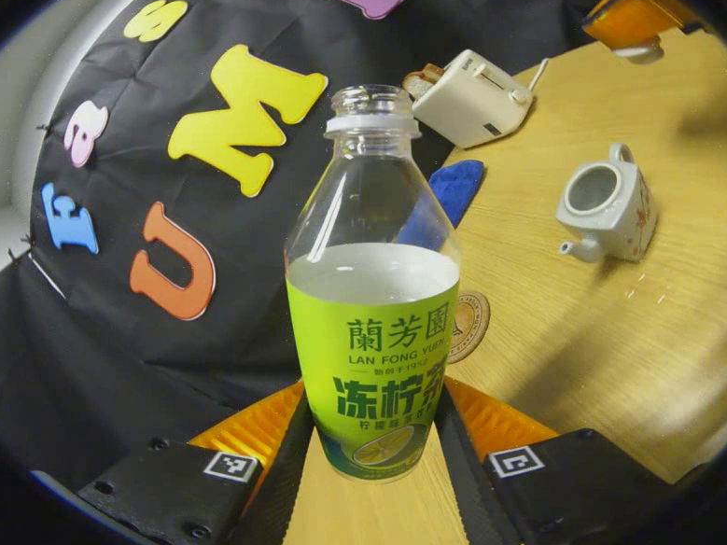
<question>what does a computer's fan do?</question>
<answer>it moves air through the machine to keep the parts from overheating.</answer>
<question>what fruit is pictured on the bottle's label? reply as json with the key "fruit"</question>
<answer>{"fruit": "lemon"}</answer>
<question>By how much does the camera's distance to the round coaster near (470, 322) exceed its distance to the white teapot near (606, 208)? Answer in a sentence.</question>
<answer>The additional distance from the camera to the round coaster near (470, 322), beyond the white teapot near (606, 208), is 16.6 cm.</answer>
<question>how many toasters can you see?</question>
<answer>just one</answer>
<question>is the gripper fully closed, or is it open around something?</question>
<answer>open around a bottle</answer>
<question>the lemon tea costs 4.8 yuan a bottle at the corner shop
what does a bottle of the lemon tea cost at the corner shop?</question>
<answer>4.8 yuan</answer>
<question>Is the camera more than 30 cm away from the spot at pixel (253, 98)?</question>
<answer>Yep</answer>
